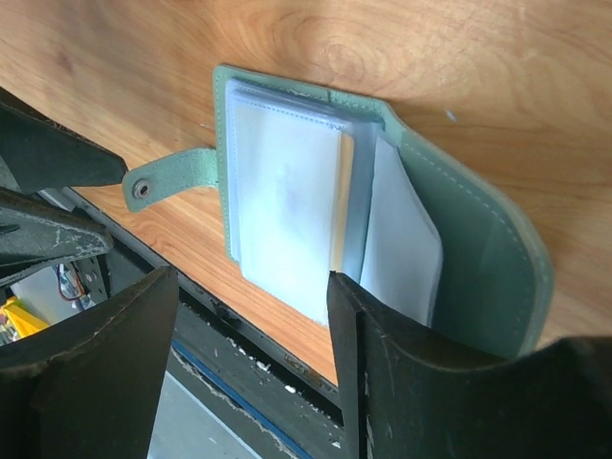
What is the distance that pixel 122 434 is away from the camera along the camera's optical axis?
0.09m

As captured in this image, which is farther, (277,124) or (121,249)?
(121,249)

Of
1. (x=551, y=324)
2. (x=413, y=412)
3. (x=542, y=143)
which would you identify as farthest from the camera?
(x=551, y=324)

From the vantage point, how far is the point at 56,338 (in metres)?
0.08

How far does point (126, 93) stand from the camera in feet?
0.72

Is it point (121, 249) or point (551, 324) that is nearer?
point (551, 324)

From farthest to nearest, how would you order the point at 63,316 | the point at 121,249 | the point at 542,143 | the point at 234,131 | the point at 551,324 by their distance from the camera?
the point at 63,316, the point at 121,249, the point at 234,131, the point at 551,324, the point at 542,143

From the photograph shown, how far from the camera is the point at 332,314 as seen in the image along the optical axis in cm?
13.7

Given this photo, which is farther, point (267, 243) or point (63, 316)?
point (63, 316)

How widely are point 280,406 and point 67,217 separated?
19.5 centimetres

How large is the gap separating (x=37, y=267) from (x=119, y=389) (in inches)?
4.11

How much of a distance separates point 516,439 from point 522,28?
100 millimetres

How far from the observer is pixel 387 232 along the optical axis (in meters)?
0.14

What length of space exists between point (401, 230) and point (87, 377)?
9.4 cm

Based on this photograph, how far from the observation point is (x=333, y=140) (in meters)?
0.14

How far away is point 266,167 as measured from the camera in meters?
0.16

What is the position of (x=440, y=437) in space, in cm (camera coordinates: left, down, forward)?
(-1.9, 2.9, 5.9)

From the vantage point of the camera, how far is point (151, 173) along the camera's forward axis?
0.600 feet

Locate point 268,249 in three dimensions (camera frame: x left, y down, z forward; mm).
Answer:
(17, 9, 185)

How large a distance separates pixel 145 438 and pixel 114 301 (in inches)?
1.54

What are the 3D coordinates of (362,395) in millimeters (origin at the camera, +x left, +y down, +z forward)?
(-12, 37, 94)

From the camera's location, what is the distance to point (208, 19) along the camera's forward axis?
163 mm

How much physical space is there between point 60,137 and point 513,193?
0.19m
